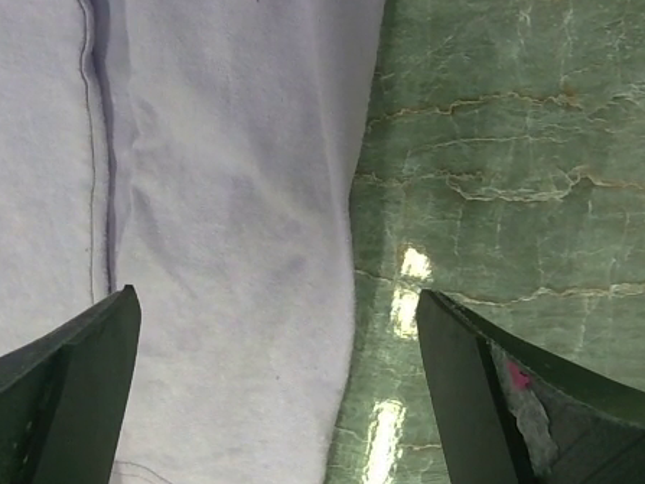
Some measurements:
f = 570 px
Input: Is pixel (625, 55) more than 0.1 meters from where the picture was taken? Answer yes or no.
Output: yes
